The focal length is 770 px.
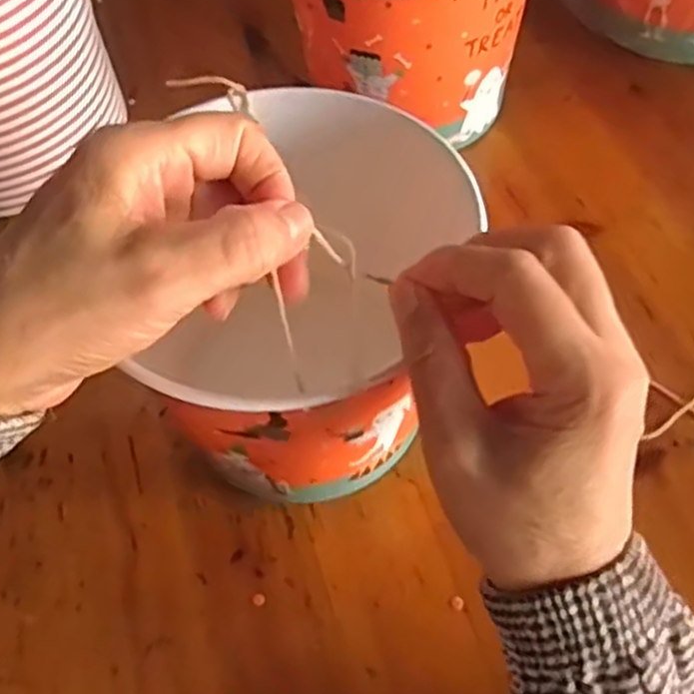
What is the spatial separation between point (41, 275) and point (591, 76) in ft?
1.508

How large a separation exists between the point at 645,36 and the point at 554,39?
0.207ft

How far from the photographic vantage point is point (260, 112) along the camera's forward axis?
347 millimetres

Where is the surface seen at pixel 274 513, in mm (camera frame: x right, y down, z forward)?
(-36, 82, 381)

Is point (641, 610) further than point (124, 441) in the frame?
No

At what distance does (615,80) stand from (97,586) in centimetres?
46.4

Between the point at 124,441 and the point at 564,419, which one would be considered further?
the point at 124,441

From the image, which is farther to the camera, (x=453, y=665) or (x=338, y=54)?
(x=338, y=54)

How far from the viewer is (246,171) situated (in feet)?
0.778

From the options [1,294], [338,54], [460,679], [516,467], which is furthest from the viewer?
[338,54]

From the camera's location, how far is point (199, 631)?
353mm

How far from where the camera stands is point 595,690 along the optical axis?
23.3cm

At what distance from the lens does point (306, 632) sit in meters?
0.349

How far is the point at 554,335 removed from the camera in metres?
0.217

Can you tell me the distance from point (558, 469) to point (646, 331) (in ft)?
0.764

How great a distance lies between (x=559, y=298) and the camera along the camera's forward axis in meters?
0.220

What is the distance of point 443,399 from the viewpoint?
0.234 m

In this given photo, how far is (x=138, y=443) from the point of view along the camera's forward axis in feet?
1.333

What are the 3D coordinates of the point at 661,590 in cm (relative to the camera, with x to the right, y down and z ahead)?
(9.8, 7.6, 24.5)

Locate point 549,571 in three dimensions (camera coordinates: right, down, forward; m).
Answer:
(0.060, 0.066, 0.230)

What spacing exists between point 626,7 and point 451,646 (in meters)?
0.436

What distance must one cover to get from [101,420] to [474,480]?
0.253 m

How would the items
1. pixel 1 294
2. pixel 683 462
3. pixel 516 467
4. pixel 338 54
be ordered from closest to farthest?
1. pixel 1 294
2. pixel 516 467
3. pixel 683 462
4. pixel 338 54
